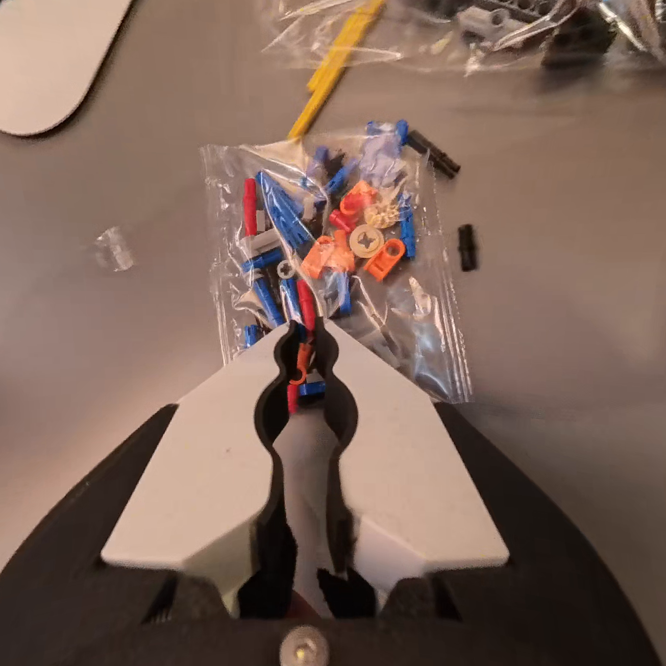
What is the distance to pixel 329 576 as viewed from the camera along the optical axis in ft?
0.454

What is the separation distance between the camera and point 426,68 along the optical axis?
0.574ft

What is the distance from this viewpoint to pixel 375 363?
11.0 centimetres

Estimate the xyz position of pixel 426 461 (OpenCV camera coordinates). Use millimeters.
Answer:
(18, 25, 79)

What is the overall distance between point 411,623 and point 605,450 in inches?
4.72

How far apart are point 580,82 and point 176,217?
162 mm

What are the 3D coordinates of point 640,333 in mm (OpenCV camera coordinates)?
(103, 1, 146)

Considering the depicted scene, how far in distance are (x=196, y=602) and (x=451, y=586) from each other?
37 millimetres

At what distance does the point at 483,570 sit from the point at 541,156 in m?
0.152

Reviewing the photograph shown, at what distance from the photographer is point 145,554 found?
0.059m

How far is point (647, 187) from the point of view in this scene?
0.511 ft

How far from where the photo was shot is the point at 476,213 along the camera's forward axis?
0.527ft

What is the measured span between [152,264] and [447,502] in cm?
15.0

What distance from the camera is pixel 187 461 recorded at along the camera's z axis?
76mm

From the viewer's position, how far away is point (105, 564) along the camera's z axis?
58 millimetres

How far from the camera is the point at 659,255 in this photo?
150 mm

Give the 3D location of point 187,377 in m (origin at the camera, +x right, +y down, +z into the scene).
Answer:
(-0.059, 0.019, 0.159)
